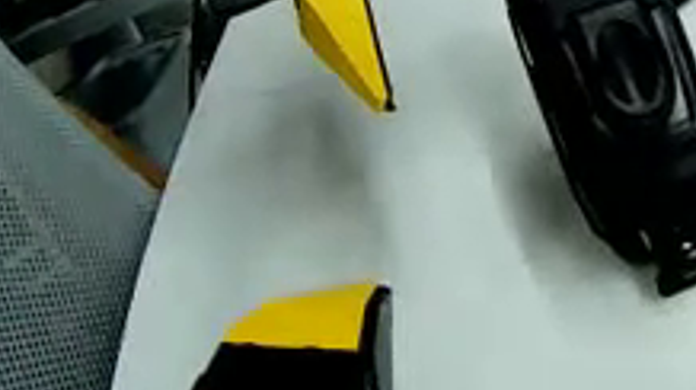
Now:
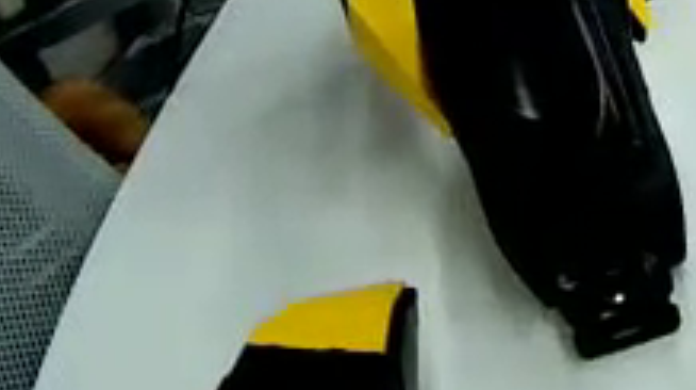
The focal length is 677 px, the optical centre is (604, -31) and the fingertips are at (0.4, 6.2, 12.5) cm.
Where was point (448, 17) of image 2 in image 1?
[541, 32]
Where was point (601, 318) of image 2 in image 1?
[679, 261]
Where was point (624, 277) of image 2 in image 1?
[687, 231]
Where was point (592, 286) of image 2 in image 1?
[665, 241]
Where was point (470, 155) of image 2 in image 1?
[559, 143]
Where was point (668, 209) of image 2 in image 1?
out of view
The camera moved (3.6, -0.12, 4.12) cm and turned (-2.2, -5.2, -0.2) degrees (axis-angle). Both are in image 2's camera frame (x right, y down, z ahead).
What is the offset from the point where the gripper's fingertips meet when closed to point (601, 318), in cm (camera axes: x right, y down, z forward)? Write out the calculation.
In image 1: (679, 261)
Lens distortion: large, but it mostly cancels out here
With the camera's turn undone = (679, 261) rotated by (2.2, 5.2, 0.2) degrees = (739, 235)
Shift in x = 739 − 601 = 138 px
Pixels from centre = 739 − 604 = 135 px
Depth = (focal length × move right − pixels from centre × move ahead) / shift = (677 × 3.6 − 135 × 4.12) / 138 = (2437.2 − 556.2) / 138 = 1881 / 138 = 13.6 cm
Right of the camera ≈ -0.1 cm
Down from the camera ≈ 7.7 cm
Offset = (right, down, depth) − fingertips = (-0.1, 7.7, 13.6) − (0.4, 6.2, 12.5) = (-0.5, 1.5, 1.1) cm
Between the fingers? maybe
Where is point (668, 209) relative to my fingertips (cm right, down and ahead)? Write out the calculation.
In image 1: out of view, so can't triangulate
Estimated depth ≈ 13.8 cm
Right of the camera ≈ 1.4 cm
Down from the camera ≈ 5.1 cm
Offset = (right, down, depth) − fingertips = (1.4, 5.1, 13.8) − (0.4, 6.2, 12.5) = (1.0, -1.1, 1.3) cm
Between the fingers? maybe
